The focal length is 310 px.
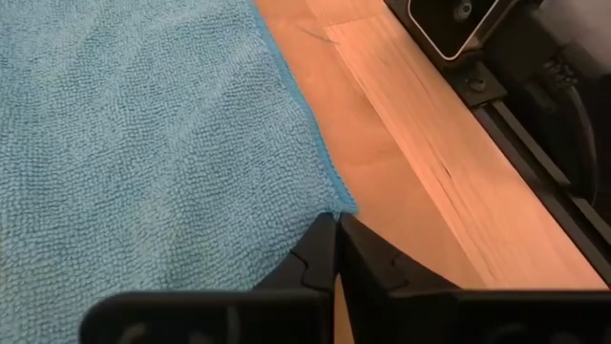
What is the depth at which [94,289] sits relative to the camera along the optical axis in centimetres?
10.3

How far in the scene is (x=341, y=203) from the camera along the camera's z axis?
0.391 ft

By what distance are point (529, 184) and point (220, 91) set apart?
0.142 meters

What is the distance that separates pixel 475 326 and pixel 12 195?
15.0 centimetres

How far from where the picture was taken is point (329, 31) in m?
0.169

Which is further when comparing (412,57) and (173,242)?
(412,57)

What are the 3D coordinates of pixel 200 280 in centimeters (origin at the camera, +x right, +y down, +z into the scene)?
(-3.7, 3.6, 10.6)

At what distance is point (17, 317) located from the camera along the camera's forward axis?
3.82 inches

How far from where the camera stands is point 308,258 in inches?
2.79

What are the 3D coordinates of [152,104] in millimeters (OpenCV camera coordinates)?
(-68, -31, 135)

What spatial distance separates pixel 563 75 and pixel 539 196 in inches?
1.95

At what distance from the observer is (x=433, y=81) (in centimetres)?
15.7

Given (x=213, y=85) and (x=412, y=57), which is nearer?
(x=213, y=85)

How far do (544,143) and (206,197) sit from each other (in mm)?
148

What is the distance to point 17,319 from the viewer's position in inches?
3.81

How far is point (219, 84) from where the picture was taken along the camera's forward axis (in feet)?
0.457

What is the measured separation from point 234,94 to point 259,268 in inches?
2.99

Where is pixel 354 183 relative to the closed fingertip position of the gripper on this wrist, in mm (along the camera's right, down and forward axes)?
(9, -15, 18)

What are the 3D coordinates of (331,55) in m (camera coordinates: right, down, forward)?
(0.012, -0.062, 0.161)

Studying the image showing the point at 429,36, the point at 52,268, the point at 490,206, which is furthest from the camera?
the point at 429,36

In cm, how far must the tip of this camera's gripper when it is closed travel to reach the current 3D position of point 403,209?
3.3

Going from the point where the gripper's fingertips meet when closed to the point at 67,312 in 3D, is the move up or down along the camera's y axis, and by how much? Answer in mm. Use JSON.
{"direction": "down", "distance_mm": 26}

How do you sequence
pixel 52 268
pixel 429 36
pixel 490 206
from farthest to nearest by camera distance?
1. pixel 429 36
2. pixel 490 206
3. pixel 52 268

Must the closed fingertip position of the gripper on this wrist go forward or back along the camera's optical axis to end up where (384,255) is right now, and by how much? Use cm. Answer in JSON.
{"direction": "back", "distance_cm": 3.7}

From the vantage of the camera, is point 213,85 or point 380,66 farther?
point 380,66

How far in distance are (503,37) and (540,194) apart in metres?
0.070

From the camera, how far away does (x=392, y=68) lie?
0.160 m
